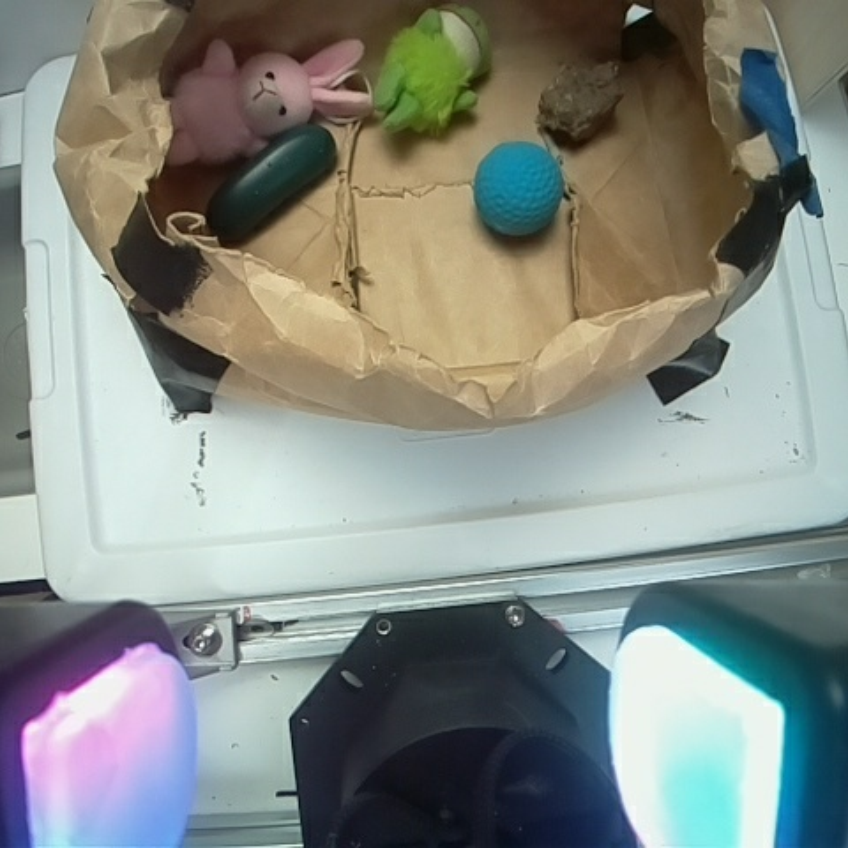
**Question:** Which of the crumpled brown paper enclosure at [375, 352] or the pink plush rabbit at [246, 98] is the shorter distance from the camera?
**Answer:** crumpled brown paper enclosure

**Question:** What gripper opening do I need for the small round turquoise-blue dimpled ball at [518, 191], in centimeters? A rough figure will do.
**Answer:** 4

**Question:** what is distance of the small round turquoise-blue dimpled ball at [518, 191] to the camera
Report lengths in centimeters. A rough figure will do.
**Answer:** 24

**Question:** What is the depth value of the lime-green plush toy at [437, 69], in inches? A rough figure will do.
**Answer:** 10

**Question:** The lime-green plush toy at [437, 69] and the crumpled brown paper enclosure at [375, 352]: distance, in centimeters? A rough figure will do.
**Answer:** 17

